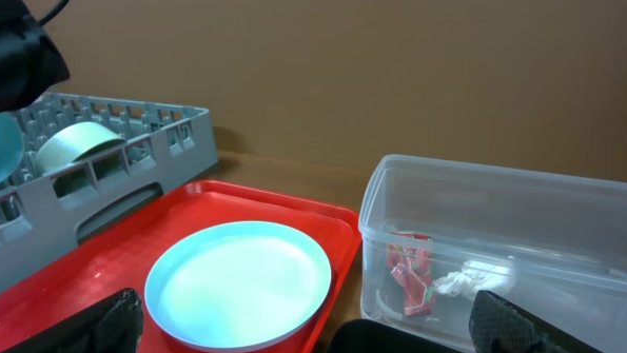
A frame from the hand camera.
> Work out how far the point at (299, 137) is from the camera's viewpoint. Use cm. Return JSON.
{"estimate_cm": 65.4}
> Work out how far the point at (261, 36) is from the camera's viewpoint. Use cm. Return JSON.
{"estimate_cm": 59.9}
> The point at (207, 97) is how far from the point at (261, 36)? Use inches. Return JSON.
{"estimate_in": 6.9}
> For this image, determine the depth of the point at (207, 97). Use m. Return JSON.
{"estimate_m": 0.686}
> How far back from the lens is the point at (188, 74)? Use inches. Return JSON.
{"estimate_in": 26.7}
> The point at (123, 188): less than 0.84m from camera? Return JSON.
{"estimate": true}
